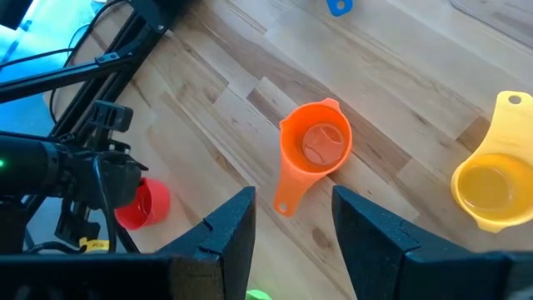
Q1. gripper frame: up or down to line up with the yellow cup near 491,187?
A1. It's down in the gripper's frame.

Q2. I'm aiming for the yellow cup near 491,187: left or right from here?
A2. From what I can see, right.

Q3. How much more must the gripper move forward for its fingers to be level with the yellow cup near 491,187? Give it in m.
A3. About 0.162m along the axis.

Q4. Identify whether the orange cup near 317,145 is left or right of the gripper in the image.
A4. Going by the photo, right.

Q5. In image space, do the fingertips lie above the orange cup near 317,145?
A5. No.

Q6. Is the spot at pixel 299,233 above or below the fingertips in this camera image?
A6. The spot at pixel 299,233 appears below the fingertips in the camera image.

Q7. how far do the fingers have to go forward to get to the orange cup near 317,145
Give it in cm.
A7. 24.9cm.

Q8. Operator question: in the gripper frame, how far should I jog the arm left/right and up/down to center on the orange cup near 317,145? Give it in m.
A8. Go 0.051m right and 0.066m down.

